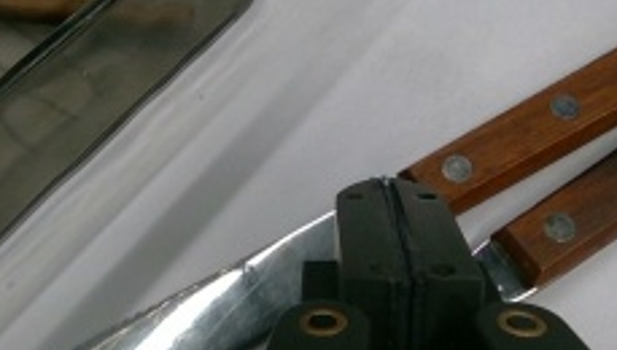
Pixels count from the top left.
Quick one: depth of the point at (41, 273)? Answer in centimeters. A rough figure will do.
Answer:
12 centimeters
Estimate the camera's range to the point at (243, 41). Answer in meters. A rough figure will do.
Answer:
0.15 meters
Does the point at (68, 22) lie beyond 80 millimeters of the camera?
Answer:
yes
